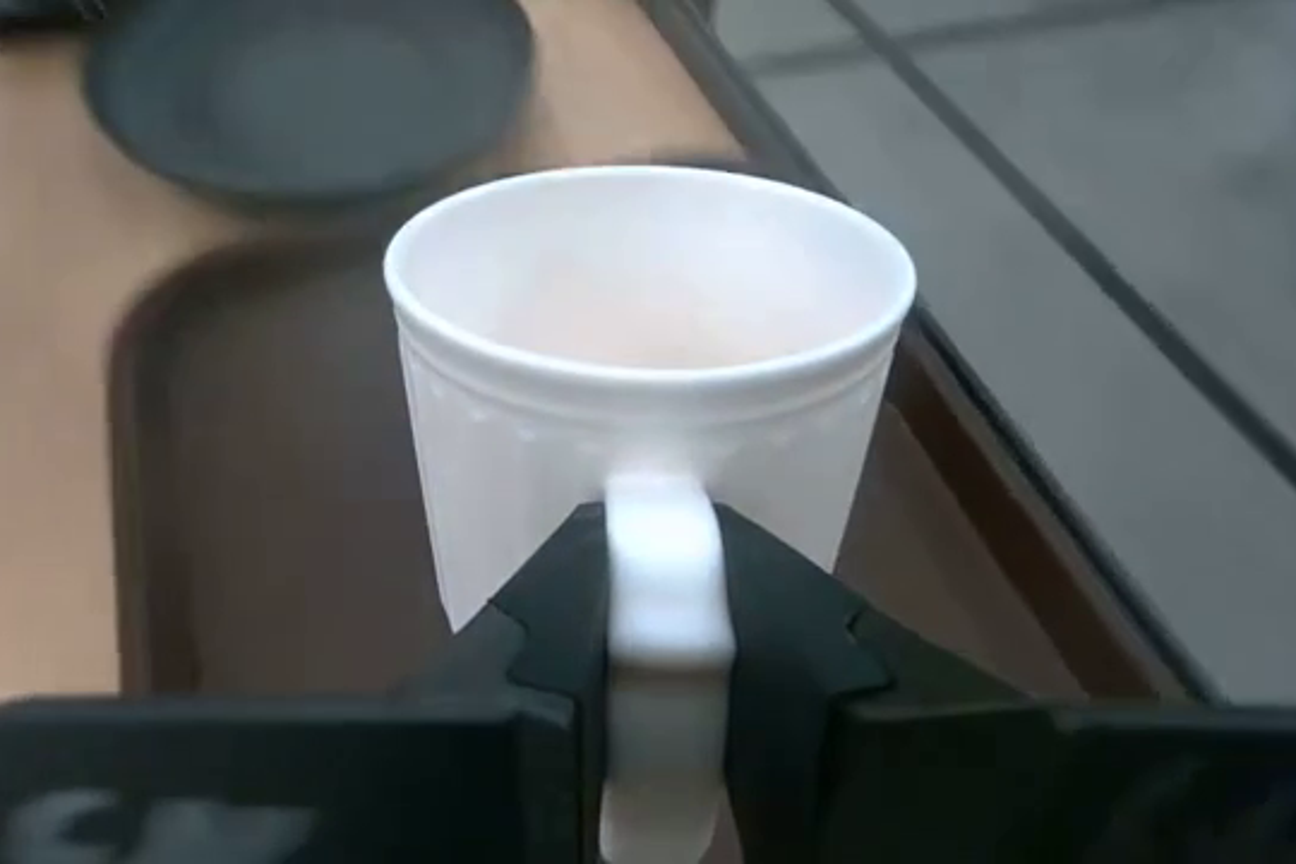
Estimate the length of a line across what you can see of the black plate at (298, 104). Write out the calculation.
True span ≈ 23.3 cm
Edge pixels: (90, 103), (519, 103)
Span in pixels = 519 − 90 = 429 px
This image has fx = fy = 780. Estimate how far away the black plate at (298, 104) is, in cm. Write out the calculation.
Depth = focal length × true span ÷ span in pixels = 780 × 23.3 ÷ 429 = 42.4 cm
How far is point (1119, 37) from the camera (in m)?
2.31
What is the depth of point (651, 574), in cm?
9.0
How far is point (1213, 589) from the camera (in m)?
1.29
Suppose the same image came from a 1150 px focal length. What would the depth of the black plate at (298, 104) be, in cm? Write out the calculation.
Depth = focal length × true span ÷ span in pixels = 1150 × 23.3 ÷ 429 = 62.5 cm
